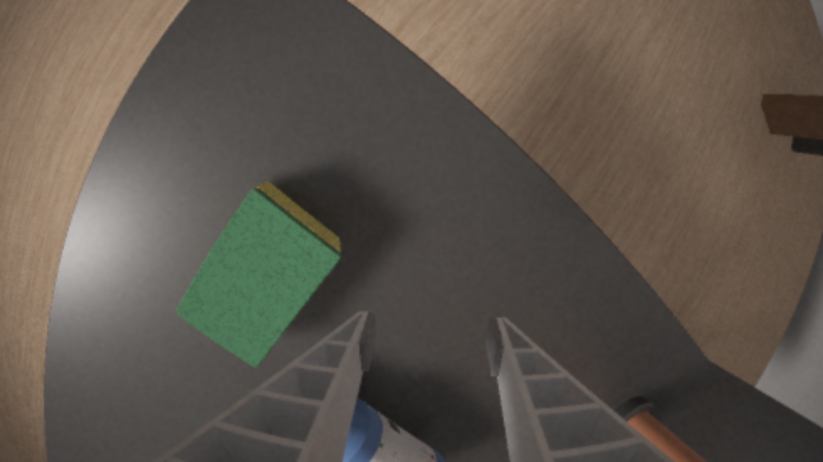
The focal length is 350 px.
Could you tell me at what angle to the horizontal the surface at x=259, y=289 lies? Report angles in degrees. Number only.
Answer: 0
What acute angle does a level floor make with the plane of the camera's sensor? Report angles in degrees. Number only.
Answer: 19
